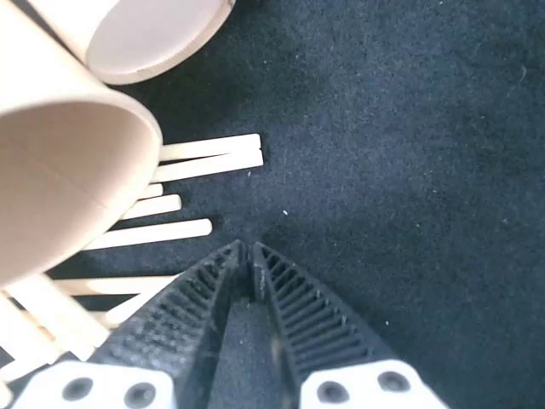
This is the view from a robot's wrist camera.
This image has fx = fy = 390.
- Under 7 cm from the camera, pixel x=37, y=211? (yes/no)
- no
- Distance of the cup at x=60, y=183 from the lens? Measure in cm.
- 13.7 cm
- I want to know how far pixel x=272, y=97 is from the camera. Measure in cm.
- 14.2 cm
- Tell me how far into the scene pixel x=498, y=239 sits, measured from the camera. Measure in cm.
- 14.0 cm
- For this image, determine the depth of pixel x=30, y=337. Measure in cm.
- 14.0 cm
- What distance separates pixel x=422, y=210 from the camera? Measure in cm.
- 14.1 cm
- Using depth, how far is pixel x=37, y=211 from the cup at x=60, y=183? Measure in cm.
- 1.2 cm
